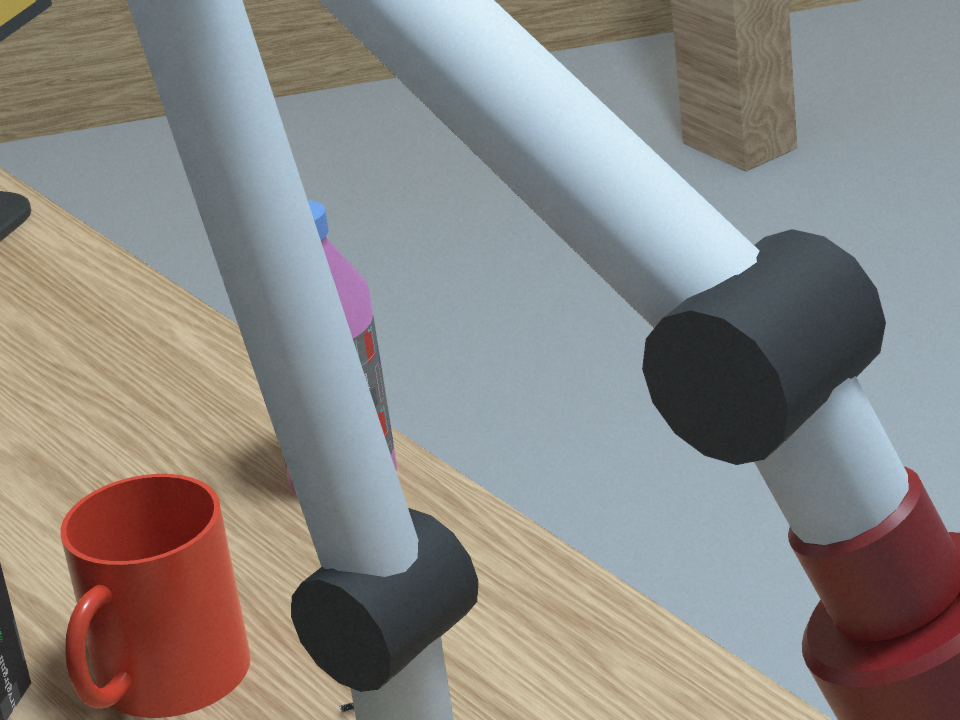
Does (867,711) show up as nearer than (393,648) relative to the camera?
Yes

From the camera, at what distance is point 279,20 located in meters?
3.97

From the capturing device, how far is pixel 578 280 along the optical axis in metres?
3.40

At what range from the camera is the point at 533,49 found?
0.89 metres

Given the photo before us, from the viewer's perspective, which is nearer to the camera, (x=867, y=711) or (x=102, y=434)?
(x=867, y=711)

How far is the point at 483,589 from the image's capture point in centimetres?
135.8

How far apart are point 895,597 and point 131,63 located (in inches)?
126.74

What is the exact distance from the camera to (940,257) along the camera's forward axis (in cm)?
333.4

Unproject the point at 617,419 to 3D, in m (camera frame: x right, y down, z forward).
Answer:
(0.167, 0.072, 3.081)

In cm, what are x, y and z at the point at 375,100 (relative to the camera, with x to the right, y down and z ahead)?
(-16.4, -40.8, 398.2)

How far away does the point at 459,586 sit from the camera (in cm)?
113.2

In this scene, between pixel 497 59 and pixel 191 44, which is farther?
pixel 191 44

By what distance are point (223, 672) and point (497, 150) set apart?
49.3cm

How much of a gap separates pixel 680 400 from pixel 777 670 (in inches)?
71.13

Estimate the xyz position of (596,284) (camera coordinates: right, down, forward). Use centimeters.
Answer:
(15.5, -10.1, 338.0)

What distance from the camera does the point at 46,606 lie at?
4.569 ft

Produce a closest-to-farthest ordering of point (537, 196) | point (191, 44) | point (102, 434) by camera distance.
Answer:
point (537, 196) → point (191, 44) → point (102, 434)

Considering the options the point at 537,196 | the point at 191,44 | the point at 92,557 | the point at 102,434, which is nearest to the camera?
the point at 537,196

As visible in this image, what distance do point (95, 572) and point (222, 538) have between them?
2.65 inches

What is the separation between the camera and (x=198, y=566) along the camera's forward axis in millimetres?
1263

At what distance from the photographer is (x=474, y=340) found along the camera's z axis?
328.9 centimetres

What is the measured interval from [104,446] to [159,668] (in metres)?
0.28

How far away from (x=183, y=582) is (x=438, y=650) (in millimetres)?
175
